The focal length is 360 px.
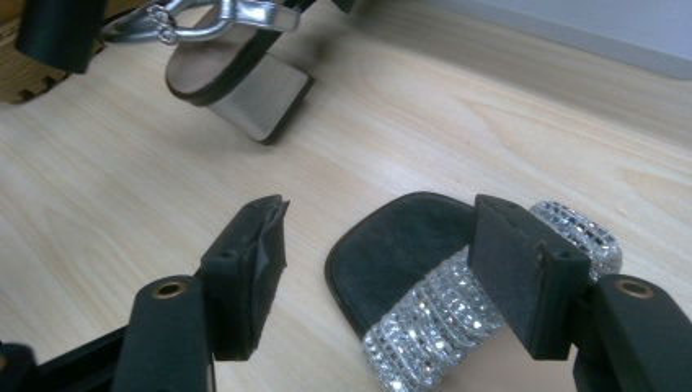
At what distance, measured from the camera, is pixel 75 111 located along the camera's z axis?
266 mm

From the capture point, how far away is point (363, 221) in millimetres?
172

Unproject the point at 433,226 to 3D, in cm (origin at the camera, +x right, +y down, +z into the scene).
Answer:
(4.1, 1.4, 16.4)

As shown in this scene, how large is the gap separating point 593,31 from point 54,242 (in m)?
0.342

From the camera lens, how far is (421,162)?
7.66 inches

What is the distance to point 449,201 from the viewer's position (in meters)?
0.167

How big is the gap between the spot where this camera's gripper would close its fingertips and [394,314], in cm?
4.9

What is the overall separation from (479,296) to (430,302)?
0.057 feet

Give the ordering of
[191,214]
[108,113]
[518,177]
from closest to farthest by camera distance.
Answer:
[518,177], [191,214], [108,113]

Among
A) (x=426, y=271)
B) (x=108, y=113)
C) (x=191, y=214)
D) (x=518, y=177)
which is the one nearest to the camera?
(x=426, y=271)

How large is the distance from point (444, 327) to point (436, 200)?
6.3 centimetres

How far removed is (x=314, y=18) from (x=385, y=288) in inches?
7.64

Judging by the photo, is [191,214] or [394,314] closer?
[394,314]

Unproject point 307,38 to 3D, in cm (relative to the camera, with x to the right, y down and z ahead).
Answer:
(-2.6, -10.9, 24.5)

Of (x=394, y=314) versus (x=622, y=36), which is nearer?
(x=394, y=314)

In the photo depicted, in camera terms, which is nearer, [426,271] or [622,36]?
[426,271]

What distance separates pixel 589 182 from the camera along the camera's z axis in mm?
173

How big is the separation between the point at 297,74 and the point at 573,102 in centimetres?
15.2

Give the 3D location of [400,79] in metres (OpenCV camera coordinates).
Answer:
(0.034, -0.072, 0.217)

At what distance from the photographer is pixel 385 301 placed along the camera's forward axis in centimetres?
15.6

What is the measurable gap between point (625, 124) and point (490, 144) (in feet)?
0.218

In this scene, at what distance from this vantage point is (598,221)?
0.166m

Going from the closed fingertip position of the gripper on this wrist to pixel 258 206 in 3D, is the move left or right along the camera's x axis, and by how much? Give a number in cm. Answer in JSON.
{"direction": "left", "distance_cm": 3.1}

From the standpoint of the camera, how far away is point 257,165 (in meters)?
0.215

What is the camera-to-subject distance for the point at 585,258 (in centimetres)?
6.7

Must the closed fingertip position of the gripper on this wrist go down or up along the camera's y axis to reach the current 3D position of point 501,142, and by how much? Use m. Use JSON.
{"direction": "up", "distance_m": 0.035}

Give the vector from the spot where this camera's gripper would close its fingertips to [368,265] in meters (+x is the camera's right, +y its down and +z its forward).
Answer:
(0.002, 0.025, 0.051)
